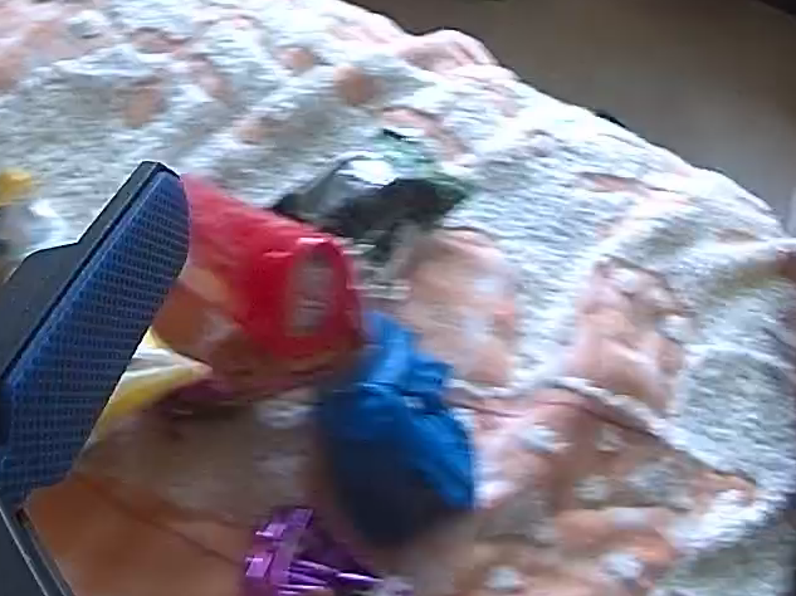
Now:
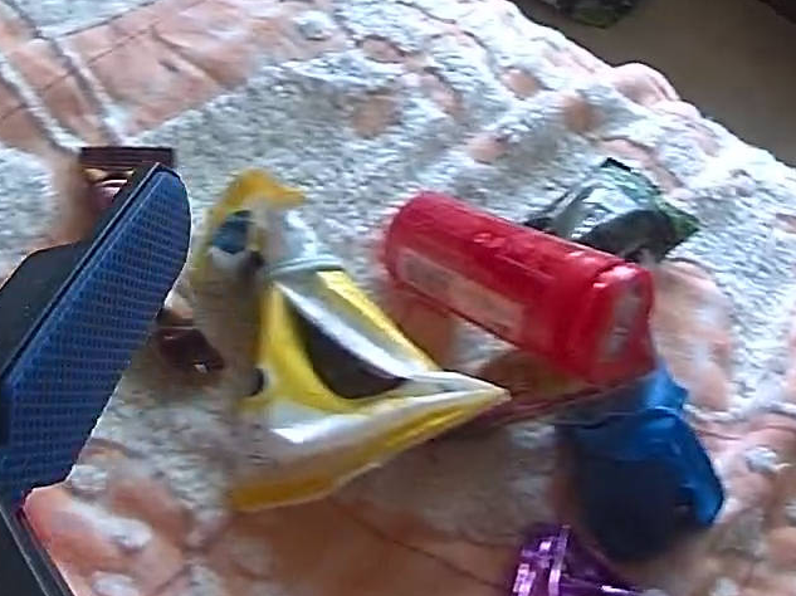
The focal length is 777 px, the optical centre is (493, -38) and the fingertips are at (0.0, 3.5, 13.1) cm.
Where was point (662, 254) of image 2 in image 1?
[430, 223]
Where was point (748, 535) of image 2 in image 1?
[528, 519]
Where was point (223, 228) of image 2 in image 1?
out of view
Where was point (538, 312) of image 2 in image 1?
[236, 287]
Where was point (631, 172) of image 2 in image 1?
[405, 141]
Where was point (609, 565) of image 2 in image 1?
[353, 550]
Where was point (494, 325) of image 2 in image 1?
[215, 302]
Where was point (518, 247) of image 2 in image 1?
[222, 223]
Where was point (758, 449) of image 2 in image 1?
[534, 427]
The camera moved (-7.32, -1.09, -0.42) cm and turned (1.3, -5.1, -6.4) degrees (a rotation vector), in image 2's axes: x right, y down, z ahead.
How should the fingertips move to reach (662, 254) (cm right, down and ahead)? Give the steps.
Match in image 1: (430, 223)
Lens distortion: too large to triangulate
Depth ≈ 27.3 cm
Right of the camera ≈ 6.4 cm
Down from the camera ≈ 11.0 cm
Offset = (right, down, depth) − fingertips = (6.4, 11.0, 27.3) − (0.0, 3.5, 13.1) = (6.4, 7.5, 14.2) cm
Between the fingers? no
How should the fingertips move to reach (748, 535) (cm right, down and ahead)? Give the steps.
Match in image 1: (528, 519)
Lens distortion: too large to triangulate
Depth ≈ 18.8 cm
Right of the camera ≈ 8.2 cm
Down from the camera ≈ 18.3 cm
Offset = (right, down, depth) − fingertips = (8.2, 18.3, 18.8) − (0.0, 3.5, 13.1) = (8.2, 14.8, 5.7) cm
Between the fingers? no
